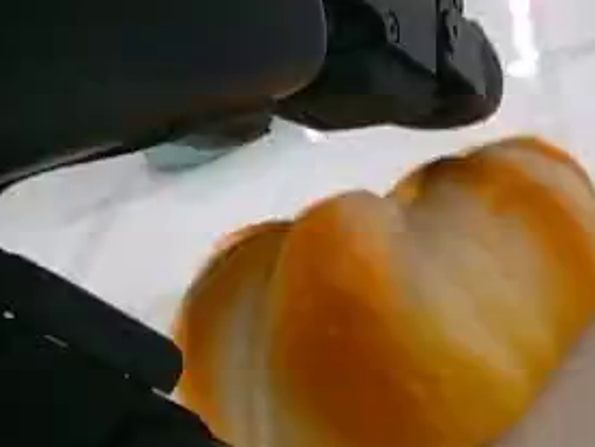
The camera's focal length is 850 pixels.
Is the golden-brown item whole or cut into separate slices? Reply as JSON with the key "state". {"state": "whole"}
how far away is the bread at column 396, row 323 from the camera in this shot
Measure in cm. 15.0 cm
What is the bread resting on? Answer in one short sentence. The bread is on a shiny white surface.
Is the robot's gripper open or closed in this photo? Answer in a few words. It is open.
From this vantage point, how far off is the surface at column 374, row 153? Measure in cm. 29.6 cm
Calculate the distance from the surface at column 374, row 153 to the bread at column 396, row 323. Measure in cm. 15.2 cm
